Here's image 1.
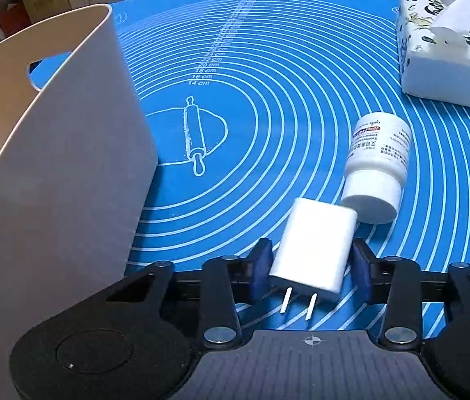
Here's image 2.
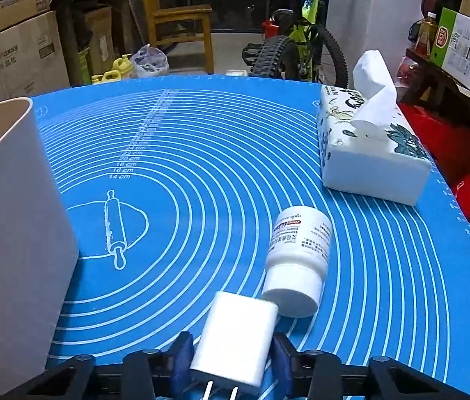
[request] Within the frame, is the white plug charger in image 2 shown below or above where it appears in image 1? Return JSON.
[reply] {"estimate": "below"}
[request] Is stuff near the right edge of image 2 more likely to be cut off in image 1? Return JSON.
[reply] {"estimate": "yes"}
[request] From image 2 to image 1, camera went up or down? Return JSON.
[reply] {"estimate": "down"}
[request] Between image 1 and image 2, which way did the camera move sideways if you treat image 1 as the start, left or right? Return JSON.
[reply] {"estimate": "right"}
